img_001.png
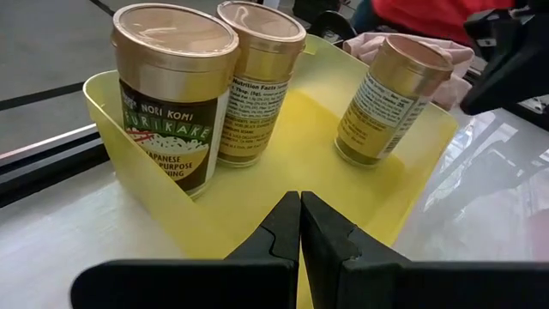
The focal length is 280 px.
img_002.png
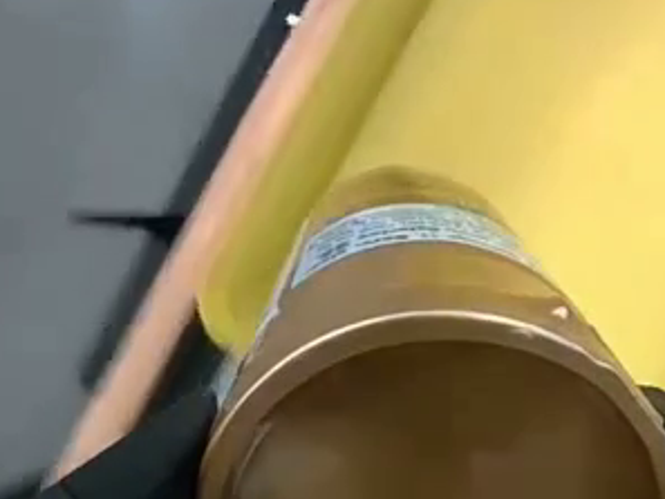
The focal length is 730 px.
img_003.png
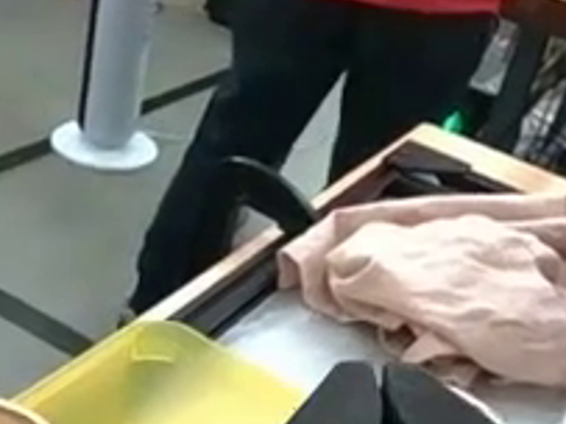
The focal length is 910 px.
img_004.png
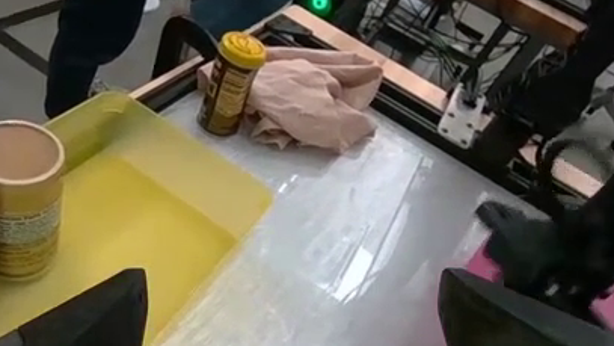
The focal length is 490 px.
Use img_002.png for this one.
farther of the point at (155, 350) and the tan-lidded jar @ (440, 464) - The point at (155, 350).
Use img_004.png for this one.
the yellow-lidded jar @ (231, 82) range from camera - 51.1 centimeters.
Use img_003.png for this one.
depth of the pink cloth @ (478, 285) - 52.4 centimeters.
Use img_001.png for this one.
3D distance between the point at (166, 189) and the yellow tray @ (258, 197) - 9.5 centimeters.
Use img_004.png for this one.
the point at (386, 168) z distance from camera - 63.5 centimeters.
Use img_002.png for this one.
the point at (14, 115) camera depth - 112.4 centimeters.
